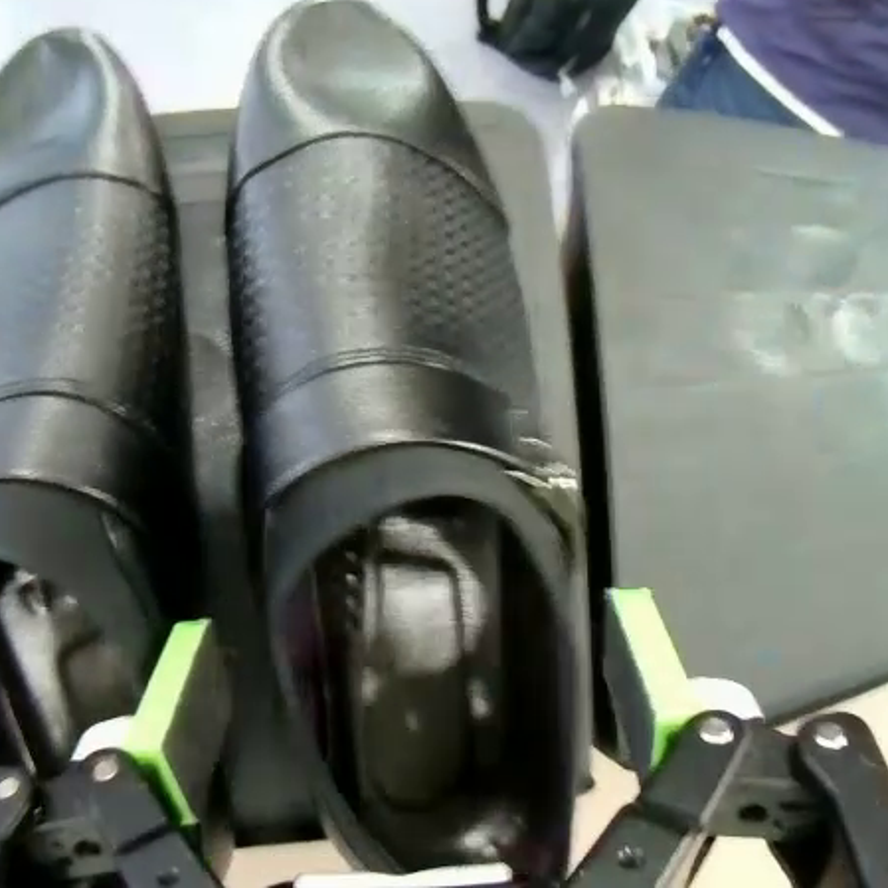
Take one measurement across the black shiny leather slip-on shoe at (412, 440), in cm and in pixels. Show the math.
Actual size ≈ 6.6 cm
Edge pixels: (247, 456), (536, 428)
Size in the image = sqrt((536 - 247)^2 + (456 - 428)^2) = 290 px
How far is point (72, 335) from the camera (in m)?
0.15
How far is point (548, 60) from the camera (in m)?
1.51
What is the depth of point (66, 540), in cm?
12.6
